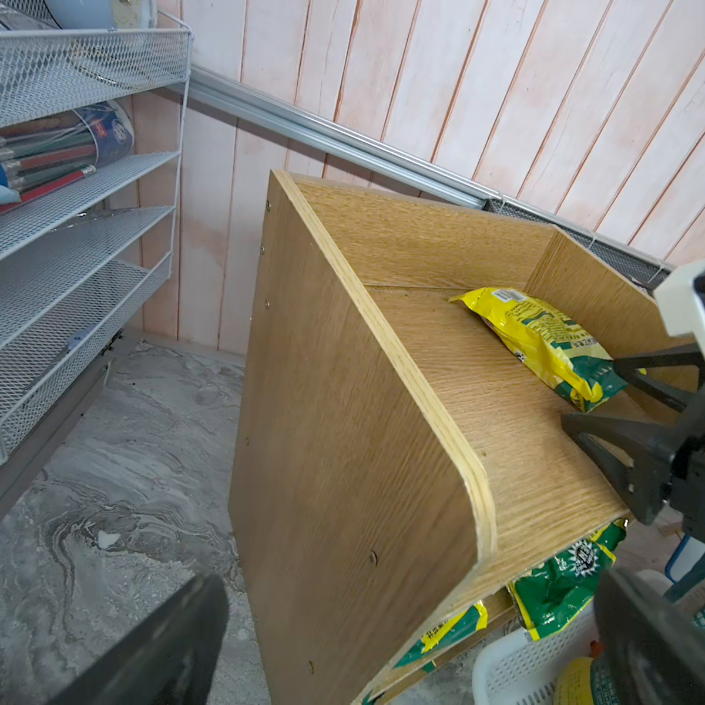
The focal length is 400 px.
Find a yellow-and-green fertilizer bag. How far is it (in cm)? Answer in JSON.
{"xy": [540, 333], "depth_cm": 30.4}
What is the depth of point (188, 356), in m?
0.651
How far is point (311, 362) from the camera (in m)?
0.234
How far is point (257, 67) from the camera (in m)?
0.471
